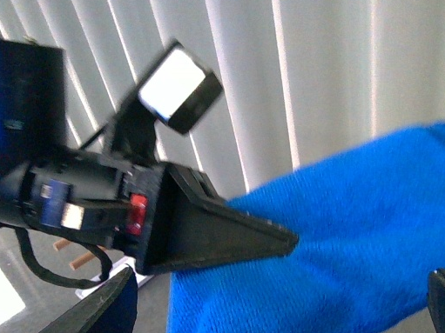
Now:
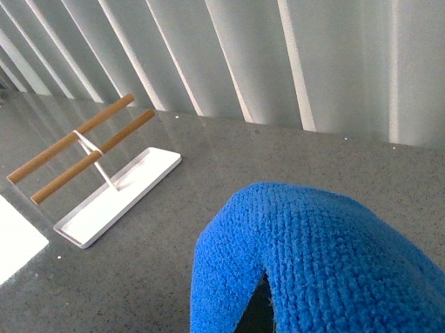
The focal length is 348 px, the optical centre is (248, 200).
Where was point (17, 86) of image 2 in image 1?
hidden
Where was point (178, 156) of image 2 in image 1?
hidden
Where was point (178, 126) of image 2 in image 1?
hidden
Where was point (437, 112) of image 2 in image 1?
hidden
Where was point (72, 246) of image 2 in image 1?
hidden
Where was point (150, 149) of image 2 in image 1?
hidden
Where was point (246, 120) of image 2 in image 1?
hidden
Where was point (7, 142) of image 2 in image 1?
hidden
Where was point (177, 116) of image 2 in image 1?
hidden
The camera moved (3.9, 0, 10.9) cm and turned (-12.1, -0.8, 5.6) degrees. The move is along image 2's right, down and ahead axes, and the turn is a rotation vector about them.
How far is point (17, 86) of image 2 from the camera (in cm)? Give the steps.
Match in image 1: hidden, so can't triangulate
Depth by eye ≈ 141.1 cm
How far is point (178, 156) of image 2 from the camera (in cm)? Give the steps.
Match in image 1: hidden, so can't triangulate
Depth by eye ≈ 69.0 cm
